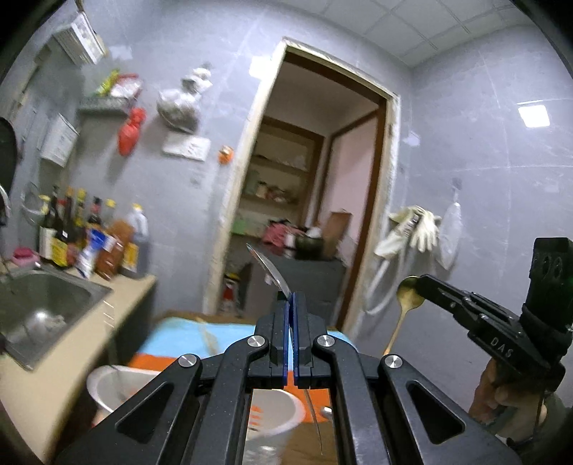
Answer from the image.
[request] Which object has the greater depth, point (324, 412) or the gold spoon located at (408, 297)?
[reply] Farther: point (324, 412)
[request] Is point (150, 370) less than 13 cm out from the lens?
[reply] no
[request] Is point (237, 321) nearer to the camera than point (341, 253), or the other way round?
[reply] Pretty sure it's point (237, 321).
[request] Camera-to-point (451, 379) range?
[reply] About 54.4 cm.
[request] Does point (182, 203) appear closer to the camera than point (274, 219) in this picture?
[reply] yes
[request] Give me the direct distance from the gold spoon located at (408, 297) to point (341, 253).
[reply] Approximately 126.2 cm.
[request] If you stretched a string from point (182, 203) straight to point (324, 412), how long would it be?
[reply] That's roughly 77.1 cm.
